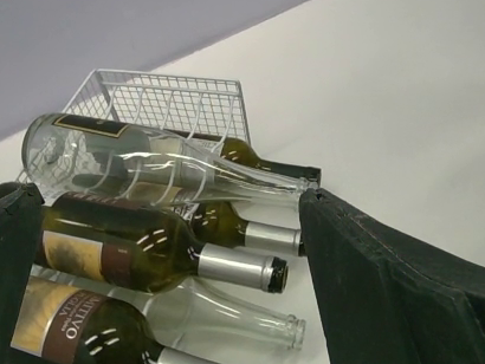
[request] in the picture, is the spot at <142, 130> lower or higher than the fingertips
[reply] higher
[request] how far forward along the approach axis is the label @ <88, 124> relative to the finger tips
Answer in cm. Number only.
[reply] 23.4
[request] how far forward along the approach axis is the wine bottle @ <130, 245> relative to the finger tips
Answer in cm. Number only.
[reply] 9.6
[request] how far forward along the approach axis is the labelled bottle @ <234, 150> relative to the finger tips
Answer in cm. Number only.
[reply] 27.2
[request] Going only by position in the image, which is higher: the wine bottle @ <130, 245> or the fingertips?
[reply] the fingertips
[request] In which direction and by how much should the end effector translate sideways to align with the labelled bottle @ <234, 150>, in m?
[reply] right 0.058
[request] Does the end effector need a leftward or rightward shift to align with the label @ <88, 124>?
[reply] left
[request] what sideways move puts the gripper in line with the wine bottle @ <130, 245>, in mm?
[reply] left 44
